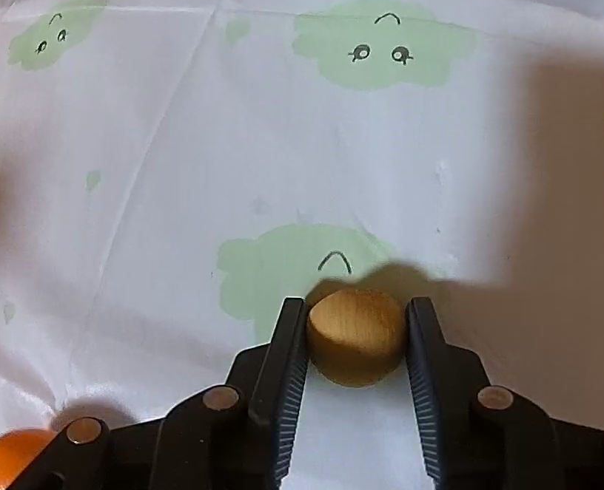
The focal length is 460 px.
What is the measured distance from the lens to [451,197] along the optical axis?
0.133 meters

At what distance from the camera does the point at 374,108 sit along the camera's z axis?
14.7 centimetres

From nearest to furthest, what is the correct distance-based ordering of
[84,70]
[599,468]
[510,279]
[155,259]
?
[599,468], [510,279], [155,259], [84,70]

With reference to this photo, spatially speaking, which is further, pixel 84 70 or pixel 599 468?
pixel 84 70

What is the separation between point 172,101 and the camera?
0.163 m

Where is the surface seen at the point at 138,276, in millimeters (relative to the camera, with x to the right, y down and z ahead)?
(-54, 11, 143)

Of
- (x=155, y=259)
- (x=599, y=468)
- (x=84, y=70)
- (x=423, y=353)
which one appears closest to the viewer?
(x=599, y=468)

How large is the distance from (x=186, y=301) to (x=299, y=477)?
6.2 centimetres

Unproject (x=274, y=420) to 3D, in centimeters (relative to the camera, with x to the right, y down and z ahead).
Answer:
(-0.6, 3.3, 8.1)

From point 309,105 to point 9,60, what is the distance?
17.6cm

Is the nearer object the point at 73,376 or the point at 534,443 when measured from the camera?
the point at 534,443

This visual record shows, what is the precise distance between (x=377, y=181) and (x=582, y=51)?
9.9cm

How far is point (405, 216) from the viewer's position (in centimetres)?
13.4

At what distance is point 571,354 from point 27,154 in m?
0.216

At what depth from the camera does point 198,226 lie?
0.476 feet

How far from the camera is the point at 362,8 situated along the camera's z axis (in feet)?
0.531

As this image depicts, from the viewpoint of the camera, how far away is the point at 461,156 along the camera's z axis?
0.448ft

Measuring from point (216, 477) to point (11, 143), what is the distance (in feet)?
0.584

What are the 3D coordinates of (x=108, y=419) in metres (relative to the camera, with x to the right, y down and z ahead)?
(-0.063, 0.057, 0.130)

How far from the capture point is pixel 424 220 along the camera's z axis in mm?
133

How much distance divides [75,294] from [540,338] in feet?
0.489

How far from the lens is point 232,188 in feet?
0.483

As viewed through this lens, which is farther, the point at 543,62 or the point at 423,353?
the point at 543,62
